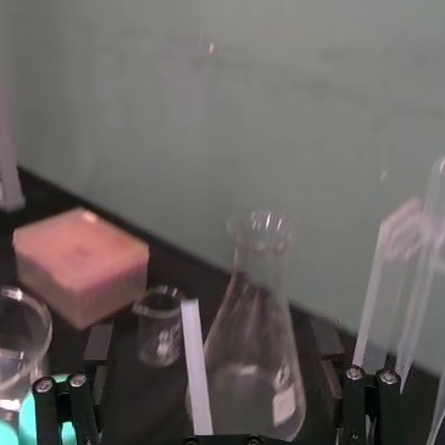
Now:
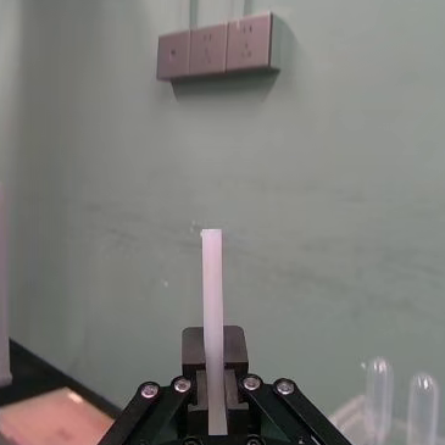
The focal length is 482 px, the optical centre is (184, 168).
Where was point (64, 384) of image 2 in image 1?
[77, 205]
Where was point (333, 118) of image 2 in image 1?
out of view
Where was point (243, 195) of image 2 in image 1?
[257, 0]
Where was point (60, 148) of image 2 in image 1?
out of view
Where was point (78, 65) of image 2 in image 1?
out of view
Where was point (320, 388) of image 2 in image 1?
[335, 198]
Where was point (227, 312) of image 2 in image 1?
[240, 129]
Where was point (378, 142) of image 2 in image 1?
out of view
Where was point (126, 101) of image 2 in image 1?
out of view
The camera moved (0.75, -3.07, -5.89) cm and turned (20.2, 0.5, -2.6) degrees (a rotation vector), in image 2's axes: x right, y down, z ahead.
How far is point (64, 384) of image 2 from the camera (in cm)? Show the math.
In image 1: (77, 205)
Lens distortion: small
With the camera's turn undone = (77, 205) rotated by (-20.2, -0.5, 2.6) degrees = (56, 383)
Disparity in x = 56 − 64 = -8 px, too small to triangulate
Depth by eye ≈ 66.9 cm
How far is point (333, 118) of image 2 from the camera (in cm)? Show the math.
In image 1: out of view, so can't triangulate
Depth by eye ≈ 72.3 cm
